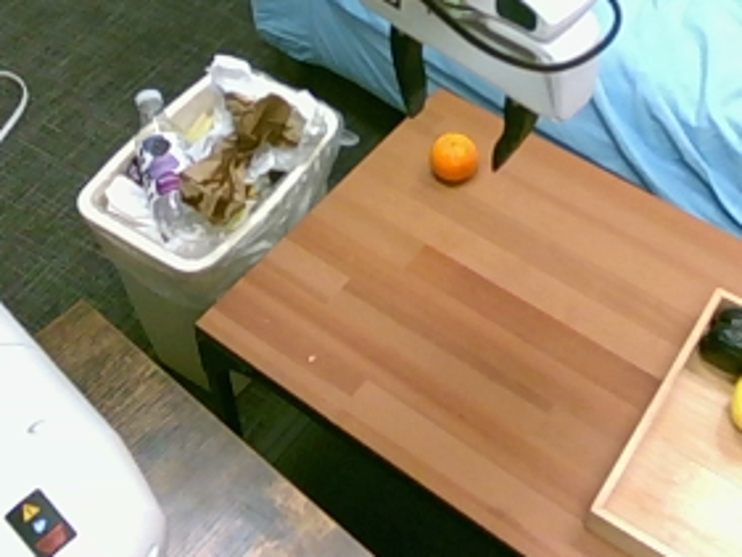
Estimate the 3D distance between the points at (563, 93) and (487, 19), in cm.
7.5
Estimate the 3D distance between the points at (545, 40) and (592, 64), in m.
0.05
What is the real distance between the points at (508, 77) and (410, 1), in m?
0.10
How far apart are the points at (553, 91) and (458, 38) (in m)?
0.09
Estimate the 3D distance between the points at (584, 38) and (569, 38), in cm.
1.5
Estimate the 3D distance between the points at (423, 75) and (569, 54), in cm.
17.6
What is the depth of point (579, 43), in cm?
69.4
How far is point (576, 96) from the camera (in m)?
0.72
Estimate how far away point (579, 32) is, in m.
0.69
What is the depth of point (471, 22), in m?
0.74
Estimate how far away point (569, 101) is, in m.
0.72
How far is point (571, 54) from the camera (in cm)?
69.1
